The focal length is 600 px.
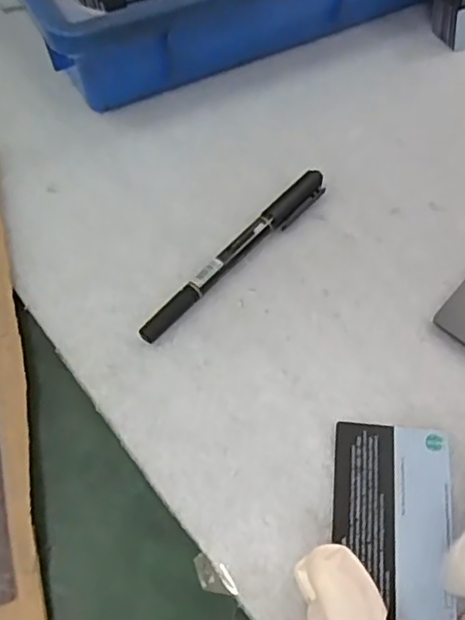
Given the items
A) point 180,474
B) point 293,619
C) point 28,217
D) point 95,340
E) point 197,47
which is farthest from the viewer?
point 197,47

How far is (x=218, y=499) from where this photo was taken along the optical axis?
26.2 centimetres

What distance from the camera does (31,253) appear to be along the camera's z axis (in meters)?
0.33

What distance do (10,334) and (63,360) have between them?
0.03 m

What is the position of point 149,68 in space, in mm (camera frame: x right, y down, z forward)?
(-48, -141, 374)

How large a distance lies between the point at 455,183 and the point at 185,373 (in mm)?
201

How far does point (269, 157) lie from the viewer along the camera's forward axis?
0.37 meters

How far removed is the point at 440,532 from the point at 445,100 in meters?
0.28

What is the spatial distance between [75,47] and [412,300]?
0.22 metres

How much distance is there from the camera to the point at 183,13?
1.143 feet

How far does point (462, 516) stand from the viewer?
0.846 ft

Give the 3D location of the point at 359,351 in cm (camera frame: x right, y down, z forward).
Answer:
(6.5, 2.2, 30.2)

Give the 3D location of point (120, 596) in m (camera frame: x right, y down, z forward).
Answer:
(-0.047, 0.121, 0.246)

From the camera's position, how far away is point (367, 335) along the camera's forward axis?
0.31 metres

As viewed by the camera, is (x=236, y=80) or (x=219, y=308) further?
(x=236, y=80)

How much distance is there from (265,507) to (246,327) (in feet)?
0.31

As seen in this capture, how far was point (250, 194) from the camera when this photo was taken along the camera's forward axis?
35.7 cm

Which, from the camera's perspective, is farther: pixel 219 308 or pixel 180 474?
pixel 219 308

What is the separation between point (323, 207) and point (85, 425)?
0.584ft

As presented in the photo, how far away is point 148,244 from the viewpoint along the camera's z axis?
0.34 metres

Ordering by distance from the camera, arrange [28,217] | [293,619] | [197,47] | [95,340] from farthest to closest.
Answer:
1. [197,47]
2. [28,217]
3. [95,340]
4. [293,619]

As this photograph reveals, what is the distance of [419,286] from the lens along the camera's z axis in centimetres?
32.2
